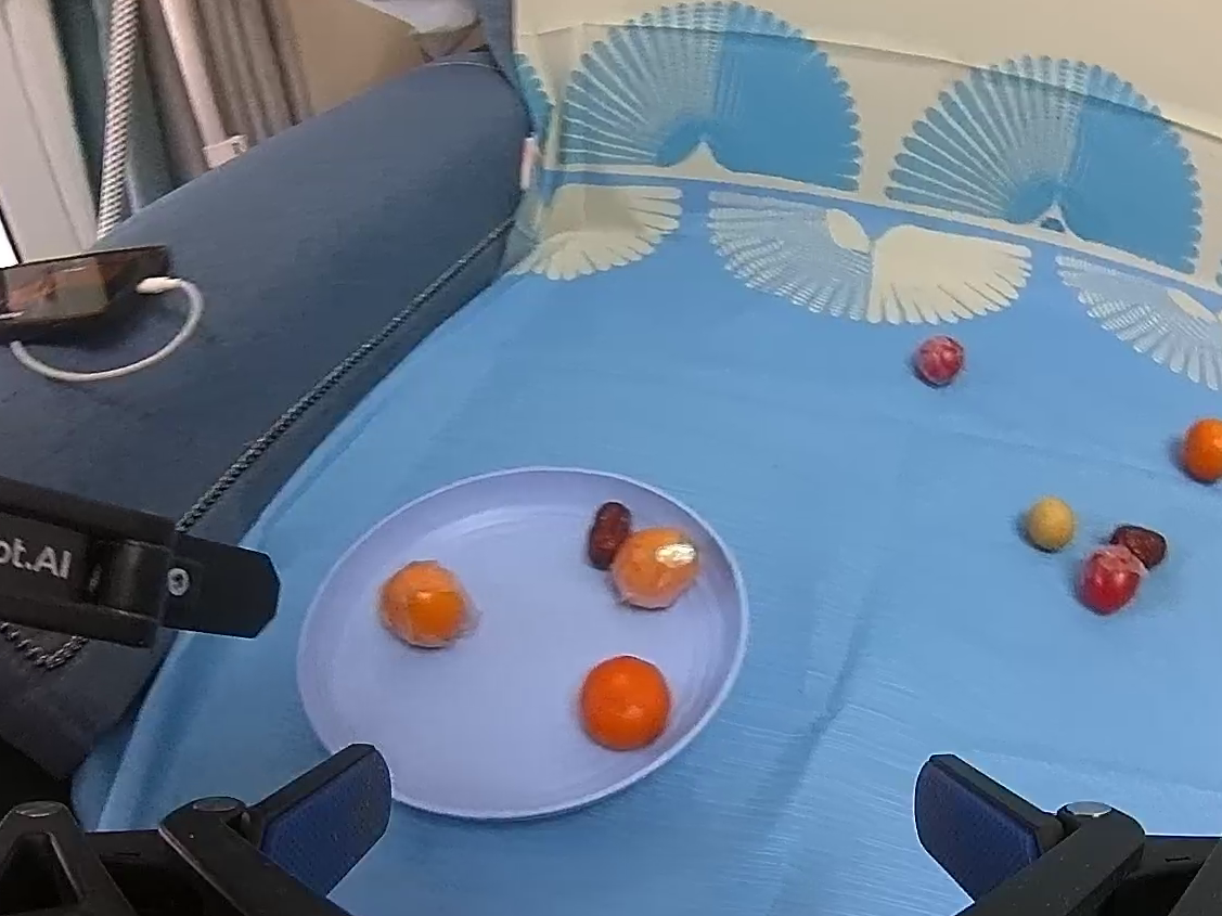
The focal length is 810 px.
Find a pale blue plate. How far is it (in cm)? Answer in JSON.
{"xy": [466, 784], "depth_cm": 30.6}
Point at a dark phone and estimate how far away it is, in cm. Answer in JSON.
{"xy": [49, 293], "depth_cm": 32.1}
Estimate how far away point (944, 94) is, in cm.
53.6
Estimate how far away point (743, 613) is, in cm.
33.3
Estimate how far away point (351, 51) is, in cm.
85.9
